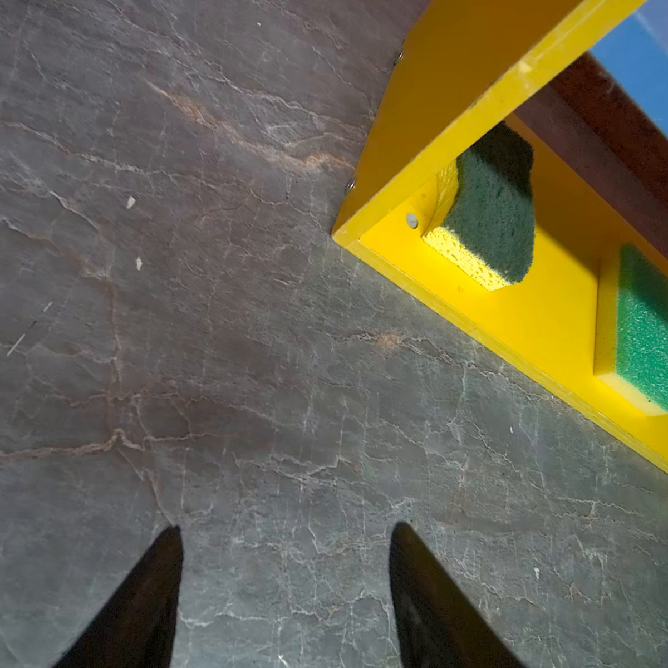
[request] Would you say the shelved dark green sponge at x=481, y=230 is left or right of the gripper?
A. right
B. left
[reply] A.
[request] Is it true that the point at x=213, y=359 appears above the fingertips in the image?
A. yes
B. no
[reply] A.
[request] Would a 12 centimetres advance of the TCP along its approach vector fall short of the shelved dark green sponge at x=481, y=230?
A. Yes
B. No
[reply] A.
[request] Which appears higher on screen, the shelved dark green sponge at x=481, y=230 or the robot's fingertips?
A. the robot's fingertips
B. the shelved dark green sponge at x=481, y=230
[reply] B.
